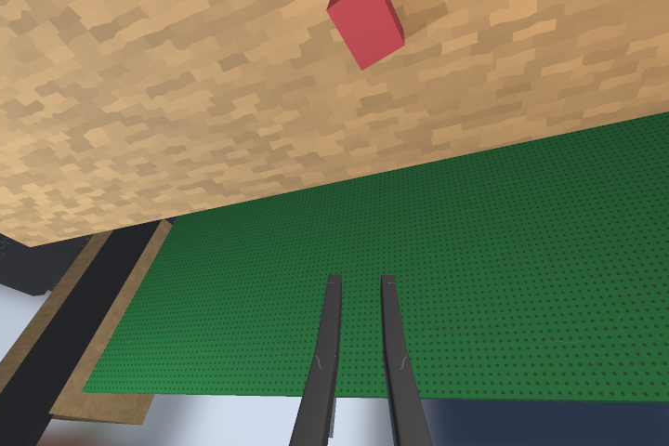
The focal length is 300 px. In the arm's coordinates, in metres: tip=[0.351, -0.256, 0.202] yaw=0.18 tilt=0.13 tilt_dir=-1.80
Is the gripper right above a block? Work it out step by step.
Block: at (367, 28)
Going straight down, the gripper lands at: (376, 28)
Gap right in the image ≈ -0.009 m
Gap up in the image ≈ 0.000 m
Image right, in the arm's axes = (cos(yaw), sin(yaw)) = (cos(0.18), sin(0.18)) = (0.984, 0.179)
Image up, in the arm's axes = (-sin(yaw), cos(yaw)) = (-0.179, 0.984)
Move = gap right × image right + gap up × image up = -0.009 × (0.984, 0.179) + 0.000 × (-0.179, 0.984) = (-0.009, -0.002) m
New position = tip + move = (0.351, -0.256) + (-0.009, -0.002) = (0.342, -0.258) m
Length of the move = √((-0.009)² + (-0.002)²) = 0.009 m
Lined up (within 0.02 m)? 0.009 < 0.02, so yes
